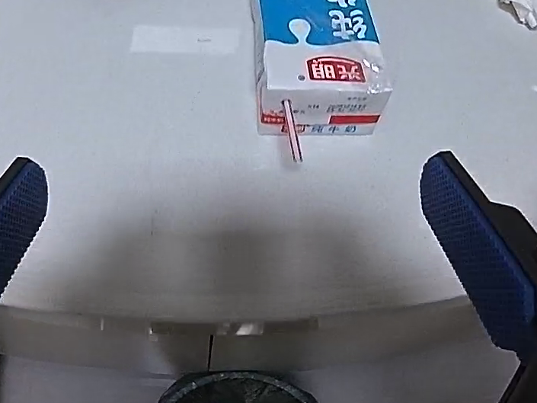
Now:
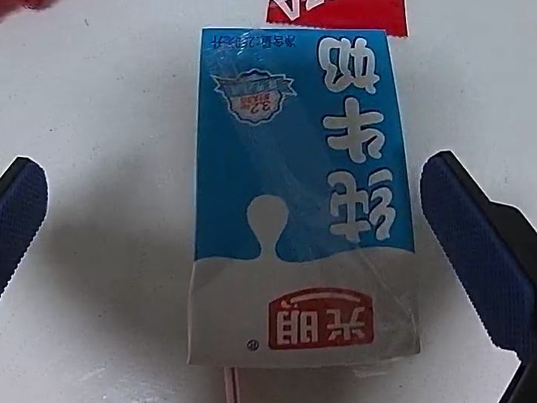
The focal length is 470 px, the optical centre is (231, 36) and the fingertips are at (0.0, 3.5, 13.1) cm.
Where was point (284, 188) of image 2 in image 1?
[307, 16]
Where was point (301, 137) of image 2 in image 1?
out of view
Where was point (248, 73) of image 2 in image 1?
out of view
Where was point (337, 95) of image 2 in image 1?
out of view
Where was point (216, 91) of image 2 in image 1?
out of view
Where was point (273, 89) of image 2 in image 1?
out of view
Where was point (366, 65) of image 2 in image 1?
out of view
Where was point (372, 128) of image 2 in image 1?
out of view
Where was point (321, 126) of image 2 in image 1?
out of view
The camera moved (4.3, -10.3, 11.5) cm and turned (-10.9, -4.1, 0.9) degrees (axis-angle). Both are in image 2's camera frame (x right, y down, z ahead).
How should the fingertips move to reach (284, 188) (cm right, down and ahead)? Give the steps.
Match in image 1: (307, 16)
Lens distortion: small
With the camera's turn undone = (307, 16) rotated by (10.9, 4.1, -0.9) degrees = (344, -78)
Shift in y = -78 − 188 = -266 px
Pixels from centre = -78 − 36 = -114 px
Depth = (focal length × move down − pixels from centre × move ahead) / shift = (470 × (-10.3) − (-114) × 11.5) / (-266) = (-4841 − (-1311)) / (-266) = -3530 / (-266) = 13.3 cm
Right of the camera ≈ 1.6 cm
Down from the camera ≈ 4.5 cm
Offset = (right, down, depth) − fingertips = (1.6, 4.5, 13.3) − (0.0, 3.5, 13.1) = (1.6, 1.0, 0.2) cm
Between the fingers? maybe
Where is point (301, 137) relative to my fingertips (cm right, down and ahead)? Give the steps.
Match in image 1: out of view, so can't triangulate
Estimated depth ≈ 13.6 cm
Right of the camera = (x − centre x) × depth / focal length = (301 − 231) × 13.6 / 470 = 2.0 cm
Down from the camera = (y − centre y) × depth / focal length = (137 − 36) × 13.6 / 470 = 2.9 cm
Offset = (right, down, depth) − fingertips = (2.0, 2.9, 13.6) − (0.0, 3.5, 13.1) = (2.0, -0.6, 0.5) cm
Between the fingers? maybe
